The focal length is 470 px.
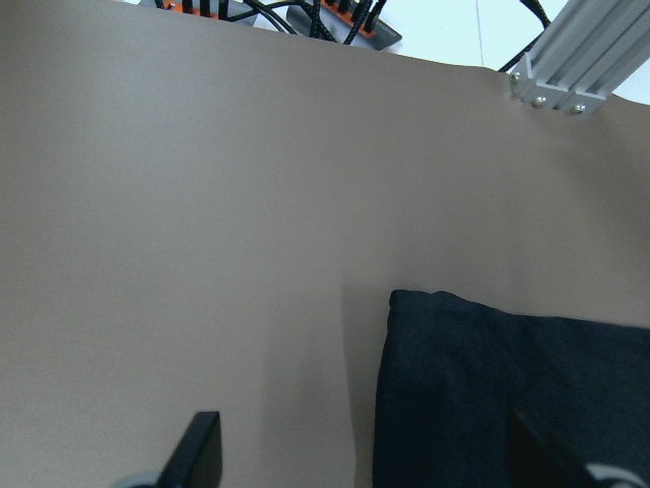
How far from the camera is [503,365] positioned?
0.28 m

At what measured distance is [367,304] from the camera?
0.28 metres

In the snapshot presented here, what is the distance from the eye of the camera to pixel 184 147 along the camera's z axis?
0.29 meters

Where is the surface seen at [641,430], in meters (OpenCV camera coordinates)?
(0.183, 0.107, 0.273)

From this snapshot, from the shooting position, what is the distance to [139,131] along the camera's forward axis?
0.29 metres

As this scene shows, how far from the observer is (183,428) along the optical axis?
0.23m

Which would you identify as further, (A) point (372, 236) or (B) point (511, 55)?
(B) point (511, 55)

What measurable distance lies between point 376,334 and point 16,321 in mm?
187

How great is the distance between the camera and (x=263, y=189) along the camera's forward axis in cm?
29.3

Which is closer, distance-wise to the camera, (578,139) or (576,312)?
(576,312)

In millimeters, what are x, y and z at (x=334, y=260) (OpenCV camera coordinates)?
(6, 8, 283)

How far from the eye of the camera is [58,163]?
274 mm

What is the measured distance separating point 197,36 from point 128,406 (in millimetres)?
241

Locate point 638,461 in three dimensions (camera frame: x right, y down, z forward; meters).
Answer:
(0.176, 0.121, 0.264)

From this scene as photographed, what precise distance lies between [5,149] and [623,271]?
397 millimetres

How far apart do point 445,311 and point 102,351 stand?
189 mm

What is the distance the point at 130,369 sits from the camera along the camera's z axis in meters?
0.24

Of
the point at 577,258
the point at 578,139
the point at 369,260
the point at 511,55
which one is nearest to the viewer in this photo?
the point at 369,260

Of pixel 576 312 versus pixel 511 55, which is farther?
pixel 511 55

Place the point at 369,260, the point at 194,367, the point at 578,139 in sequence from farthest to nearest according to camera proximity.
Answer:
the point at 578,139 → the point at 369,260 → the point at 194,367

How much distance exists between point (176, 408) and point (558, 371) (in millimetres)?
216

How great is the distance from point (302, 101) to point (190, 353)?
181 mm

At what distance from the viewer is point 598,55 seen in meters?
0.31
